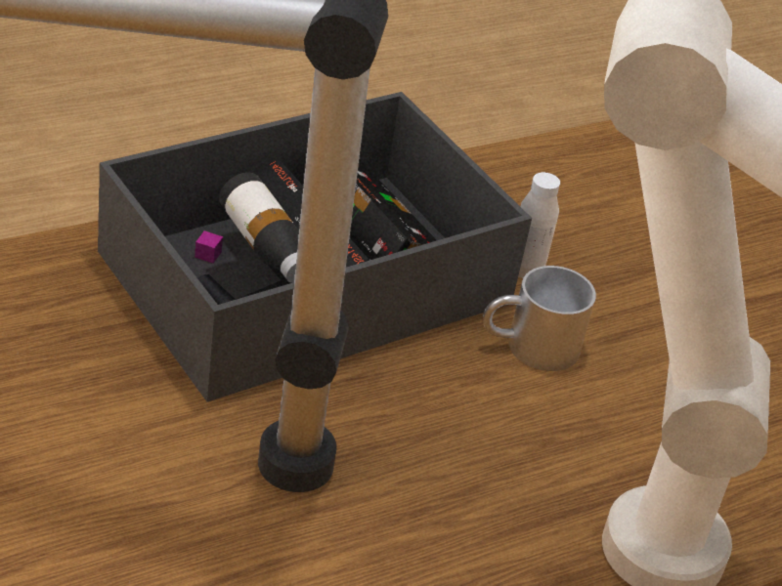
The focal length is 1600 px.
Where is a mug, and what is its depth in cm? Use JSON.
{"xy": [544, 327], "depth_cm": 166.9}
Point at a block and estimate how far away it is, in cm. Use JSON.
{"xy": [208, 247], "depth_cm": 175.2}
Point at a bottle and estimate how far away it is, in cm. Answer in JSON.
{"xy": [541, 222], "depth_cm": 176.9}
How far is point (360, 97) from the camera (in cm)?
126.3
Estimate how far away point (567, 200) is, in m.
1.95
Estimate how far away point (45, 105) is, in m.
3.21
